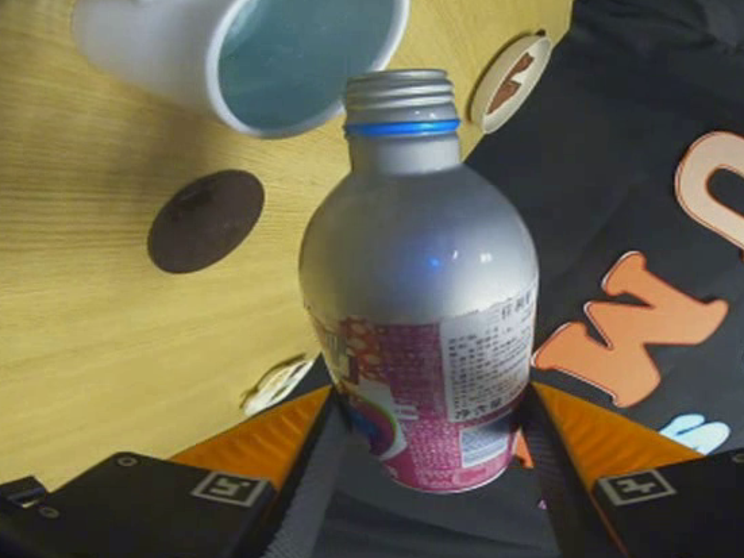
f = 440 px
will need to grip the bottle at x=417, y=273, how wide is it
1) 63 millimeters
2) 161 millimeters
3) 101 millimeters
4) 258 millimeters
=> 1) 63 millimeters
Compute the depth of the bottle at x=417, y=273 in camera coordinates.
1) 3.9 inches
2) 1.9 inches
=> 1) 3.9 inches
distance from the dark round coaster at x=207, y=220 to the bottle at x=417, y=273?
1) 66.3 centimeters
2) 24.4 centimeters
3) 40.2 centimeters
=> 2) 24.4 centimeters
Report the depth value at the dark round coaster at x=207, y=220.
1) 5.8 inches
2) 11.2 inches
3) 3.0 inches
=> 2) 11.2 inches
